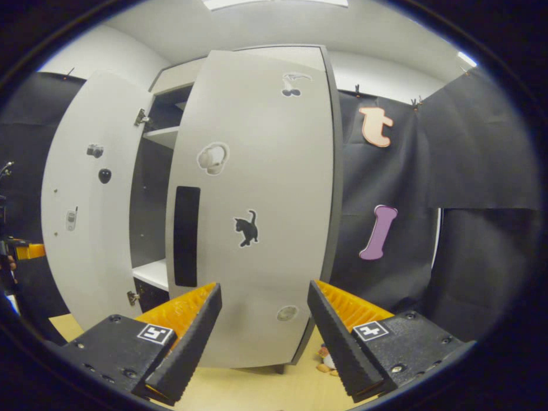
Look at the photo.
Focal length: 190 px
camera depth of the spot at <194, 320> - 8.3 cm
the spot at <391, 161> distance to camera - 74.7 cm
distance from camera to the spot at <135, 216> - 39.6 cm
